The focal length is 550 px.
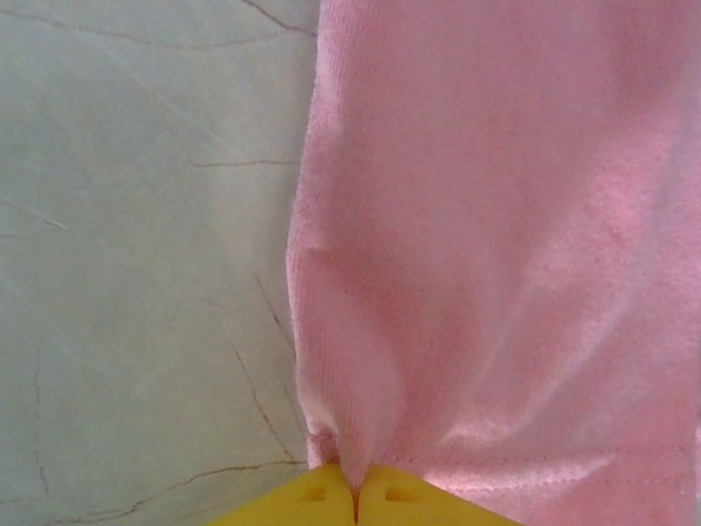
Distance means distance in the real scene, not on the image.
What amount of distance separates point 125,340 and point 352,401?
3.5 cm

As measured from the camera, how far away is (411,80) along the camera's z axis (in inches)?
3.34

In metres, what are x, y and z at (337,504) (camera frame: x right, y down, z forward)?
(-0.002, 0.034, 0.074)

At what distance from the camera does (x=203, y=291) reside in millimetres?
81

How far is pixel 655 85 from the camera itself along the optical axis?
0.10 metres

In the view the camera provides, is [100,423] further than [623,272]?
No

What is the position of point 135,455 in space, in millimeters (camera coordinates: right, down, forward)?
(-32, 29, 81)

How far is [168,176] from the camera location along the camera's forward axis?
0.252 feet

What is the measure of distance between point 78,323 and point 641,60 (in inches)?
4.10

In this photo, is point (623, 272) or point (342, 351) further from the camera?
point (623, 272)

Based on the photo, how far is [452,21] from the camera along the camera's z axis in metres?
0.09

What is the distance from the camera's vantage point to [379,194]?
85 mm

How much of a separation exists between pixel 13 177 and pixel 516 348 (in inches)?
3.30

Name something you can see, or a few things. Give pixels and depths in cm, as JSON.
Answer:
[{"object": "pink cloth", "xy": [526, 206], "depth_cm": 9.7}]

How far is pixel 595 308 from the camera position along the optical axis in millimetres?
104

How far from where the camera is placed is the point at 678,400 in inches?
4.54

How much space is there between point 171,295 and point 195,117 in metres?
0.03
